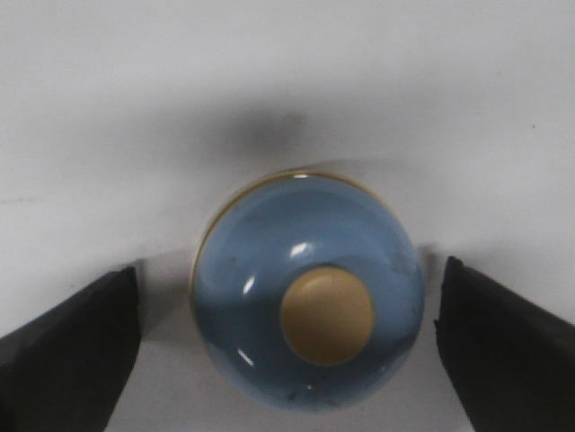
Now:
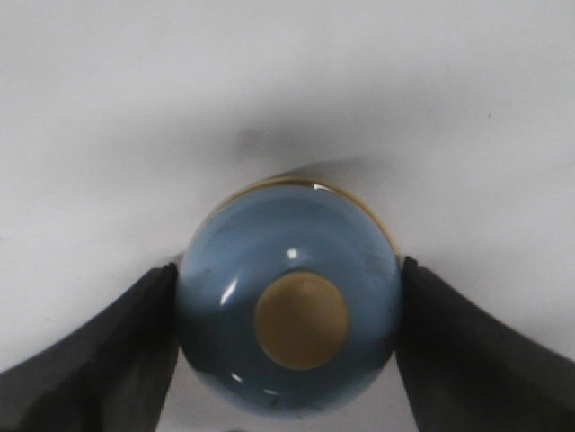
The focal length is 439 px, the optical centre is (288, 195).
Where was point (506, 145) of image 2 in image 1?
[544, 158]
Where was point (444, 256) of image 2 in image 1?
[474, 261]
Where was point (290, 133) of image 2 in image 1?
[336, 123]
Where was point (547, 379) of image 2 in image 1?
on the gripper
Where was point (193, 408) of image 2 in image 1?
[212, 388]
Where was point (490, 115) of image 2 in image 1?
[531, 127]
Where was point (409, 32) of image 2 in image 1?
[462, 36]
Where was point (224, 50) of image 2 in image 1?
[278, 32]
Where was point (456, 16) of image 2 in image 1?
[510, 26]
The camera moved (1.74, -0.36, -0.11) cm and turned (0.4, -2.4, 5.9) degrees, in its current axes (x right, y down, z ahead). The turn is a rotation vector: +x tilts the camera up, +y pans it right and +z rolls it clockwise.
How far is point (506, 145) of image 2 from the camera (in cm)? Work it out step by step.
Match in image 1: (544, 158)
Lens distortion: small
Without the rotation = (544, 158) rotated by (-0.4, 2.4, -5.9) degrees = (564, 132)
Parallax in x = 564 - 506 = 58 px
Pixels from centre = 564 - 288 = 276 px
Depth = (focal length * move right - pixels from centre * move ahead) / parallax = (439 * 1.74 - 276 * (-0.11)) / 58 = (763.86 - (-30.36)) / 58 = 794.22 / 58 = 13.7 cm
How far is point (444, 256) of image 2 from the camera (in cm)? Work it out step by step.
Match in image 1: (474, 261)
Lens distortion: small
Without the rotation = (474, 261) rotated by (-0.4, 2.4, -5.9) degrees = (502, 245)
Parallax in x = 502 - 444 = 58 px
Pixels from centre = 502 - 288 = 214 px
Depth = (focal length * move right - pixels from centre * move ahead) / parallax = (439 * 1.74 - 214 * (-0.11)) / 58 = (763.86 - (-23.54)) / 58 = 787.4 / 58 = 13.6 cm
